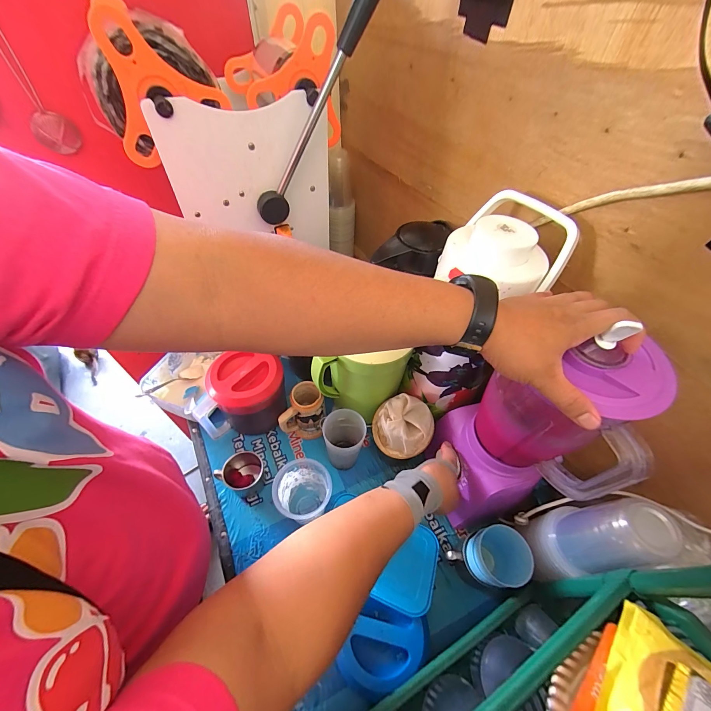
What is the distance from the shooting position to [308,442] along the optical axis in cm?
65.5

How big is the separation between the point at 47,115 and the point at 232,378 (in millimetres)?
527

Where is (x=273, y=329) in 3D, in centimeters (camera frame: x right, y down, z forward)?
(-6.4, -2.0, 24.0)

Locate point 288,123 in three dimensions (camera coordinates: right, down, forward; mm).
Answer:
(-103, -357, 475)

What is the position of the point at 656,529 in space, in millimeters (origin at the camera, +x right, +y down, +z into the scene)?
(306, 177, 314)

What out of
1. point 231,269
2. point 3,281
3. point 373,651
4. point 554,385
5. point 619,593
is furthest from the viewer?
point 373,651

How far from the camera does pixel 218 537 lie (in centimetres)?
53.4

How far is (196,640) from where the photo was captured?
8.46 inches

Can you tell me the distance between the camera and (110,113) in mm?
411

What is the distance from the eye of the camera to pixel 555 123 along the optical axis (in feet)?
1.189

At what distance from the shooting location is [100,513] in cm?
23.9

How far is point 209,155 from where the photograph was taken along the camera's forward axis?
471mm

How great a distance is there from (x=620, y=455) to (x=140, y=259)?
0.423 metres

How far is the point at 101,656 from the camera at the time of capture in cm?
17.3

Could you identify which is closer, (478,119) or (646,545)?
(646,545)

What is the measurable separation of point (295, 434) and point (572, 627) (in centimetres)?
50.5

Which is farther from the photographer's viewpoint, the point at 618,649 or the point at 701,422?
the point at 701,422

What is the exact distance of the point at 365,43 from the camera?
58.2 centimetres

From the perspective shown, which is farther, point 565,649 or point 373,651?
point 373,651

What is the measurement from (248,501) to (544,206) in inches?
26.15

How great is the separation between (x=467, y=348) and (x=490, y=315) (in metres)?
0.036

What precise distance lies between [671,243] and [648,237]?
0.021m

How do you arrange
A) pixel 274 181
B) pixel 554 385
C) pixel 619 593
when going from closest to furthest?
pixel 554 385 → pixel 619 593 → pixel 274 181
